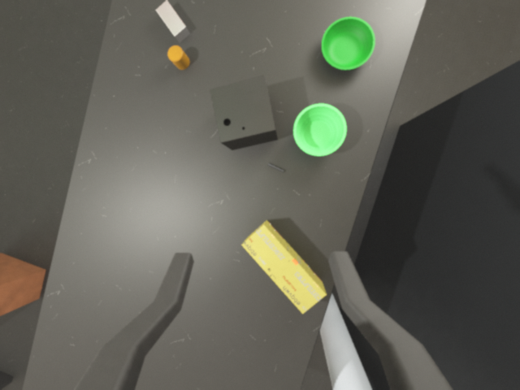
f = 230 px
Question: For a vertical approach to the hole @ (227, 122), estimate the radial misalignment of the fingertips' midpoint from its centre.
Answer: about 6.3 inches

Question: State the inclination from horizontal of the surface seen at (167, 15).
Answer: about 0°

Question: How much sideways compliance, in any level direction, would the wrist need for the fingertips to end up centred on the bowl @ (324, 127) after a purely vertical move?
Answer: about 5.8 inches

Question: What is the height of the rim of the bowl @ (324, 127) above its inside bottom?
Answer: about 1.2 inches

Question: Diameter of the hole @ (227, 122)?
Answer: about 0.5 inches

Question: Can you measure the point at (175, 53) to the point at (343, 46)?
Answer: about 11.6 inches

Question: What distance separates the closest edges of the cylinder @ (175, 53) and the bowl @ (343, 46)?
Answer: about 9.5 inches

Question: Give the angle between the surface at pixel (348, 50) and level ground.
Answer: about 0°

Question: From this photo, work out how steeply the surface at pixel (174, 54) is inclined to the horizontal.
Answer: about 0°

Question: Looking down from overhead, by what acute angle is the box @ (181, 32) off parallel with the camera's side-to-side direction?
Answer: about 55°

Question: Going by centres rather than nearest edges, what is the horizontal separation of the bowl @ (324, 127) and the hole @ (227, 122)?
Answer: about 5.7 inches

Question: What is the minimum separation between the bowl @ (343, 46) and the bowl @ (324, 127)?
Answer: about 2.7 inches

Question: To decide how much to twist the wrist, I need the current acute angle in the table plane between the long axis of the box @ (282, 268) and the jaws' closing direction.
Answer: about 48°

